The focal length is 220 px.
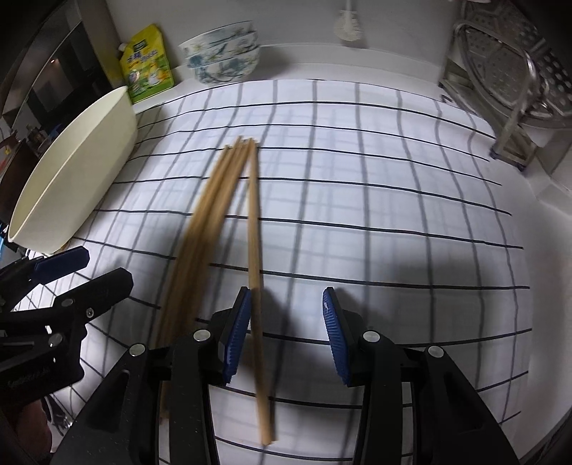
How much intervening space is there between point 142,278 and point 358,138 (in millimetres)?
230

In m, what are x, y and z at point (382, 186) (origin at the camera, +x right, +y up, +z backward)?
(0.076, 0.046, -0.160)

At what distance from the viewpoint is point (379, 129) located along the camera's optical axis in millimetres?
194

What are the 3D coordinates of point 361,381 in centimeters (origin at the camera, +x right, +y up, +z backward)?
(2.7, -5.0, -6.6)

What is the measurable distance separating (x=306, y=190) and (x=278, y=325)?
0.101m

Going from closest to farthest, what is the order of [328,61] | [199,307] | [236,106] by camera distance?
[199,307], [236,106], [328,61]

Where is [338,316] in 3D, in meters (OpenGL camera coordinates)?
(0.023, -0.032, -0.093)

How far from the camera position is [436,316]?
113 millimetres

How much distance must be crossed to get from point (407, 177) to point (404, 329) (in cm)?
12.5

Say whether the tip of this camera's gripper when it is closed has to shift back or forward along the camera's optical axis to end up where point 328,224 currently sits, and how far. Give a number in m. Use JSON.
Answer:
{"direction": "forward", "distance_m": 0.022}

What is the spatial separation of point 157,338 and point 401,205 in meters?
0.204

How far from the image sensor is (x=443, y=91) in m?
0.253

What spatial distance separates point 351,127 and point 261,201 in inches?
5.04

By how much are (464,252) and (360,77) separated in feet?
1.025

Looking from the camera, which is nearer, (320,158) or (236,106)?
(320,158)

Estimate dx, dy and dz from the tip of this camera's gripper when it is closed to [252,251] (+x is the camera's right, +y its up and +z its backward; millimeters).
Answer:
(-25, 31, -17)

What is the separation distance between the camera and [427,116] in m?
0.174

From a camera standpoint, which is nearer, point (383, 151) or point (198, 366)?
point (198, 366)

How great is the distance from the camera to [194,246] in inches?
5.89

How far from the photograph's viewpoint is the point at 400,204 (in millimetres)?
152

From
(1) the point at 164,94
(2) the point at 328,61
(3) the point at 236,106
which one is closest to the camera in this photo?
(3) the point at 236,106

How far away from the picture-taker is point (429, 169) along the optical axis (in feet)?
0.543

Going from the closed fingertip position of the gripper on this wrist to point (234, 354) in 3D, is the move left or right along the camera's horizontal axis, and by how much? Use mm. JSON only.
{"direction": "left", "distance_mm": 22}

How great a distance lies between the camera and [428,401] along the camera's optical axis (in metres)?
0.046

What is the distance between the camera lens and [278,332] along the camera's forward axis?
4.85 inches

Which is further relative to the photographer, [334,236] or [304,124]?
[304,124]

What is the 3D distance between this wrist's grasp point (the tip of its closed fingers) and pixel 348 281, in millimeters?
39
